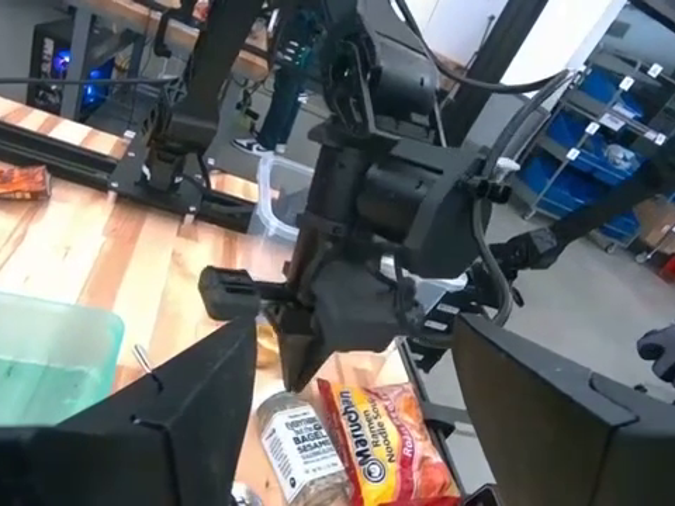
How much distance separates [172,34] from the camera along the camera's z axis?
169.2cm

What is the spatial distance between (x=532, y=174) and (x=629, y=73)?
1149mm

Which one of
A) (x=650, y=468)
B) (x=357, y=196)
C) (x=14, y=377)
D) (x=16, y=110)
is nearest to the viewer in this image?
(x=650, y=468)

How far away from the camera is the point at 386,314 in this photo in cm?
29.8

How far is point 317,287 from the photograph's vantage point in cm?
31.6

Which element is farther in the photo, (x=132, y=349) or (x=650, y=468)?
(x=132, y=349)

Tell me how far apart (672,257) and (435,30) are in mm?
3367

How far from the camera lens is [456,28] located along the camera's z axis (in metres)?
4.39

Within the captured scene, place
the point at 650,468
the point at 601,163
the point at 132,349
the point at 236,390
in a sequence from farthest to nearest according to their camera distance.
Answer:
the point at 601,163
the point at 132,349
the point at 236,390
the point at 650,468

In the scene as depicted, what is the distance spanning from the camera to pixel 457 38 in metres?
4.42

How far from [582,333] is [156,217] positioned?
3.22 m

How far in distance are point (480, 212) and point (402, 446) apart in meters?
0.26

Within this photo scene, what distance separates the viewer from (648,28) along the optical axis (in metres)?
4.12

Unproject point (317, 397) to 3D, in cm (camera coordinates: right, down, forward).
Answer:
(-2.2, 15.7, 49.3)

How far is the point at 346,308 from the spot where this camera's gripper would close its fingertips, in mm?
185

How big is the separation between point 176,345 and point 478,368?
0.43 m

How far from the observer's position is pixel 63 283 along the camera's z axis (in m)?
0.47

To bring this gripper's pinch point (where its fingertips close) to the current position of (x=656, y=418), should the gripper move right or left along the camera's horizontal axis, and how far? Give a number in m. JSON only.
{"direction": "right", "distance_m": 0.037}

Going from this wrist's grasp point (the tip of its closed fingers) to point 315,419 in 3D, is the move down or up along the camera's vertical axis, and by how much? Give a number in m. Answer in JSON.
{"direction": "down", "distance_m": 0.131}

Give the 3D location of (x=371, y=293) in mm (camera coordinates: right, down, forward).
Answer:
(23, 27, 307)

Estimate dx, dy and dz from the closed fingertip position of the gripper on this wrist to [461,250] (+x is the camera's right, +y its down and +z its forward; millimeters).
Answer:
(70, -21, 173)

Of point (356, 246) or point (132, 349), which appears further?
point (132, 349)

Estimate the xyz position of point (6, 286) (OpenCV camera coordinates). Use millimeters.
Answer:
(-324, 32, 430)

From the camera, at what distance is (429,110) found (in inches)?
12.59

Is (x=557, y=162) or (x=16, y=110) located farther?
(x=557, y=162)

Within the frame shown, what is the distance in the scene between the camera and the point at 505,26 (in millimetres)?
593
